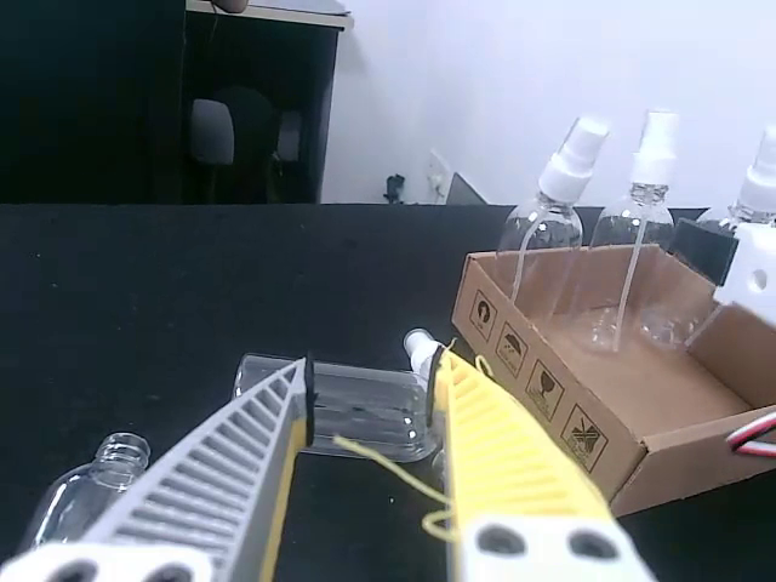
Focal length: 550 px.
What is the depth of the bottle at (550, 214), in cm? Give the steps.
Real size ≈ 3.3 cm
Opposite edges: (523, 203), (581, 227)
Apparent size = √((581 − 523)² + (227 − 203)²) = 63 px
Depth = focal length × real size / apparent size = 550 × 3.3 / 63 = 28.8 cm
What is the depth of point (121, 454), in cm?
23.9
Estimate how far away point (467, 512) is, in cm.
8.6
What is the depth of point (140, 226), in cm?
40.7
